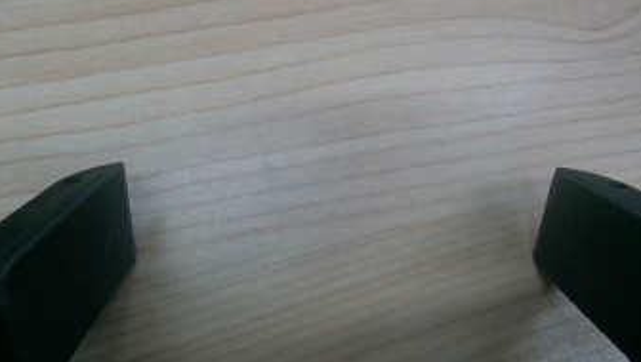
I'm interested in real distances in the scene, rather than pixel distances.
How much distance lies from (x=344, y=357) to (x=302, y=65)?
0.258 ft

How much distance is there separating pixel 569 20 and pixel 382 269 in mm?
100

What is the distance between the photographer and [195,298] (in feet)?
0.32

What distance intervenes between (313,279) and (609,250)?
0.191ft

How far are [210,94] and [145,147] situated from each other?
0.02 metres

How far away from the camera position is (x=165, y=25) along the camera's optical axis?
0.12 metres

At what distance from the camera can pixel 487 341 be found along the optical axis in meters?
0.10

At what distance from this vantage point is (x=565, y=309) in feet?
0.33

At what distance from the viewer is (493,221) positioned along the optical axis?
0.11m

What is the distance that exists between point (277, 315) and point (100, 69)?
87mm

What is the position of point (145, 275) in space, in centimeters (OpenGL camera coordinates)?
(-4.2, -2.3, -9.7)

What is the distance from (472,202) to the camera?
108 mm

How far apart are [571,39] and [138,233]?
13.7 cm

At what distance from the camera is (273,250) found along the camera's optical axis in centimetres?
10.1

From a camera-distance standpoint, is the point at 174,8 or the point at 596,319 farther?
the point at 174,8

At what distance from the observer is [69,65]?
0.383ft

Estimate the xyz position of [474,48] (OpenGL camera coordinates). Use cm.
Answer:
(4.6, 4.0, -12.6)

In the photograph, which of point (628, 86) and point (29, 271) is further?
point (628, 86)

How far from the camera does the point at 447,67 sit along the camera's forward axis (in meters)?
0.12

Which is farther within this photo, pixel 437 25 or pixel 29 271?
pixel 437 25

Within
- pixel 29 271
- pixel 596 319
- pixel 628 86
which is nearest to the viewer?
pixel 29 271

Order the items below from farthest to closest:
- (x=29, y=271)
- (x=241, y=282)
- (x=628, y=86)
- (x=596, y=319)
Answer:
(x=628, y=86), (x=241, y=282), (x=596, y=319), (x=29, y=271)

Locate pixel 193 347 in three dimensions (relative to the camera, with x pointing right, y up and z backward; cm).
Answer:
(-2.9, -3.8, -9.2)
